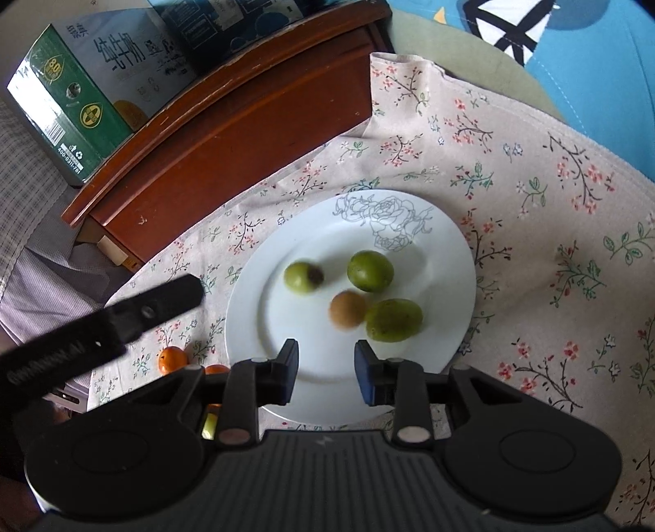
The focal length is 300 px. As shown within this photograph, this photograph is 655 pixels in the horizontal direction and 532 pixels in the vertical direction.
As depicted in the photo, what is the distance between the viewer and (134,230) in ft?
1.217

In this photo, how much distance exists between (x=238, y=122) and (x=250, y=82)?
52mm

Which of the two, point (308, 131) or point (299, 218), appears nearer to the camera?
point (299, 218)

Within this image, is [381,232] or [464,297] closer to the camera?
[464,297]

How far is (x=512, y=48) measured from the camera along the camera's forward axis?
118 millimetres

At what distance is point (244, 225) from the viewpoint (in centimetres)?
34.4

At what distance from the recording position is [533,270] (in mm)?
173

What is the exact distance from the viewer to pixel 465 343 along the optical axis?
17.2cm

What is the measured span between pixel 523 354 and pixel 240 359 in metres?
0.202

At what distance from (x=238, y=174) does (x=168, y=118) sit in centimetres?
11.9

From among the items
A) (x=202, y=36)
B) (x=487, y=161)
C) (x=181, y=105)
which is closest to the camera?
(x=487, y=161)

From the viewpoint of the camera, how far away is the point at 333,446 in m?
0.054

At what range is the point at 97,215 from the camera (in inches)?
13.23

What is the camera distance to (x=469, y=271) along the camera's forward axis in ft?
0.612

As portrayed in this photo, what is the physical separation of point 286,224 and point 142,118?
0.229m

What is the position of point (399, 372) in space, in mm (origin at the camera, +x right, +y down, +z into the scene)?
(24, 30, 90)

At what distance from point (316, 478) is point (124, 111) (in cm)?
37.9

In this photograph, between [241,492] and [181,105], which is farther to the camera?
[181,105]

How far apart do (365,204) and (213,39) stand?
44.8 cm

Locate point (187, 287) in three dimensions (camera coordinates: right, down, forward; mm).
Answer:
(-66, 6, 137)

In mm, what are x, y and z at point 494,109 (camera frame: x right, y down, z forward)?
(124, -120, 170)

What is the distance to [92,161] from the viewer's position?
276 millimetres

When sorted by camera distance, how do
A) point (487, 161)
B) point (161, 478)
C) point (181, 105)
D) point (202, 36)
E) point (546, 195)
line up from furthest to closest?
point (202, 36) → point (181, 105) → point (487, 161) → point (546, 195) → point (161, 478)
